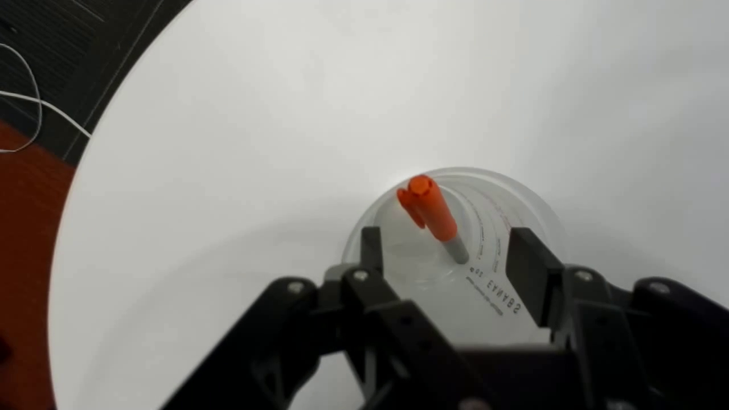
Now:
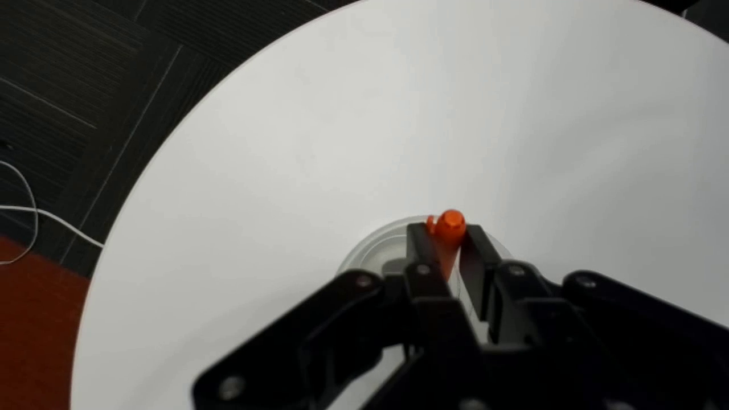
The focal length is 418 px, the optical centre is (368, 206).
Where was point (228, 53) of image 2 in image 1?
out of view
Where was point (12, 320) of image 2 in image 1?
[14, 209]
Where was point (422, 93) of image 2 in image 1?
[464, 20]
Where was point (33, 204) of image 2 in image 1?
[37, 94]
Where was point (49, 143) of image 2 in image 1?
[54, 31]
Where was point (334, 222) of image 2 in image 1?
[345, 155]
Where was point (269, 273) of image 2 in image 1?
[269, 200]
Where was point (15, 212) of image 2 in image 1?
[18, 100]
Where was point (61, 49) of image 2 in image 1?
out of view
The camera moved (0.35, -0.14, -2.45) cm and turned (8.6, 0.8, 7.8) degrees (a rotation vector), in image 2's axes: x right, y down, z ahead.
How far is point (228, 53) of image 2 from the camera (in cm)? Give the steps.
In image 1: out of view, so can't triangulate
Depth by eye ~ 100.0 cm
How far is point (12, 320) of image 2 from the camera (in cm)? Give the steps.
In image 1: (14, 209)
Lens distortion: small
Corrected for the turn = (14, 209) rotated by (-8.6, -0.8, -7.8) degrees = (4, 323)
Shift in x = 4 - 12 = -8 px, too small to triangulate
Depth by eye ~ 100.8 cm
